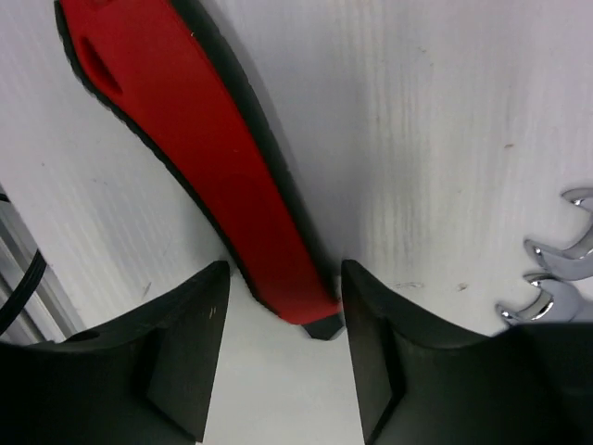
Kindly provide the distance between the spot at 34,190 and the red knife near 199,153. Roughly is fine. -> Somewhere around 7 centimeters.
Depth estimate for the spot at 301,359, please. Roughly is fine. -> The camera is 17 centimeters from the spot at 301,359.
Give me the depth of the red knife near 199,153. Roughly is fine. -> I'd say 11 centimeters.
